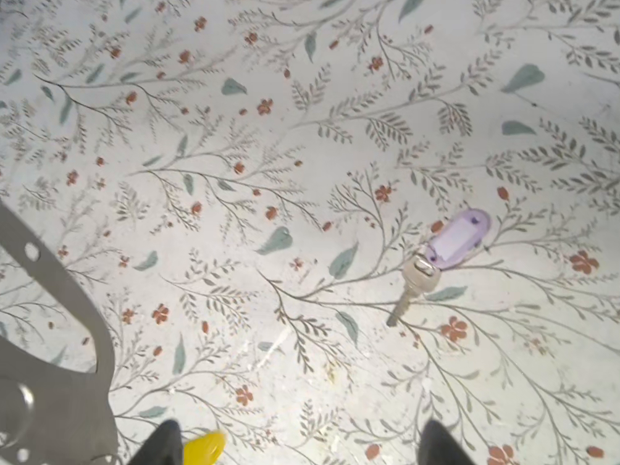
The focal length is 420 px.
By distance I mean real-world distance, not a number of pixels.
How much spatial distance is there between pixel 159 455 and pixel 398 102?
31.4 centimetres

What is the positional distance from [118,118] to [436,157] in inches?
13.48

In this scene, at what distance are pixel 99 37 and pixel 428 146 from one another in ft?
1.39

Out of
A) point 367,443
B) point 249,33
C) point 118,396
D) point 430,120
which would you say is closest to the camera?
point 367,443

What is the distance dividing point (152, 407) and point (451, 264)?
0.861 ft

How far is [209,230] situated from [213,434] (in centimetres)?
15.5

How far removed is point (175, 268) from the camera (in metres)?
0.38

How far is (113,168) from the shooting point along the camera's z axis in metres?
0.43

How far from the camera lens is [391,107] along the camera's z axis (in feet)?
1.13

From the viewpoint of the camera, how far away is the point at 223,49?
0.42 m

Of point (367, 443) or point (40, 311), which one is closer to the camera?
point (367, 443)

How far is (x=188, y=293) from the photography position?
365mm

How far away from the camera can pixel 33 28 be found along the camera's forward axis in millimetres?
554

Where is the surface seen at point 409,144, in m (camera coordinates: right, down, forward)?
(0.079, -0.066, 0.331)

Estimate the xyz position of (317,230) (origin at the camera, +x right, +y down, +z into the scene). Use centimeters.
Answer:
(0.5, -0.3, 33.9)

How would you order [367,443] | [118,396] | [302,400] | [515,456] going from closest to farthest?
[515,456], [367,443], [302,400], [118,396]

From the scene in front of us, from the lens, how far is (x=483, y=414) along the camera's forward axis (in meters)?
0.27

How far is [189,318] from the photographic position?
0.36 m

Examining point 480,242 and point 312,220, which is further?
point 312,220

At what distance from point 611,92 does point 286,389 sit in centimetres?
30.6

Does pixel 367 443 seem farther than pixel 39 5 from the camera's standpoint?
No

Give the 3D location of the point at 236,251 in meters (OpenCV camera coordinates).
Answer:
(-0.064, 0.014, 0.360)

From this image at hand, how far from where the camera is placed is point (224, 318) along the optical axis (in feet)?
1.14
